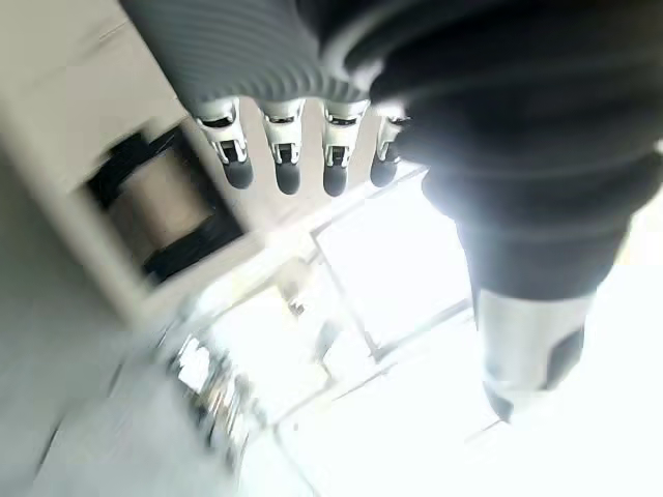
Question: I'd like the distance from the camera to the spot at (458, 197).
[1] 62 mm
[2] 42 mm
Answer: 1

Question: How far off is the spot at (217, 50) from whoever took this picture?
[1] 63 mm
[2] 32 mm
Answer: 1

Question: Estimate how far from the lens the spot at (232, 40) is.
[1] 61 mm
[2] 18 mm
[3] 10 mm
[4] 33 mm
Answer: 1

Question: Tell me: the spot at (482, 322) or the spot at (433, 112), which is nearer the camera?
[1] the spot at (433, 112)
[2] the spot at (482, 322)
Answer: 1

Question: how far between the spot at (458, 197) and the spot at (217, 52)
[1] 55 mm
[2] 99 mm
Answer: 1

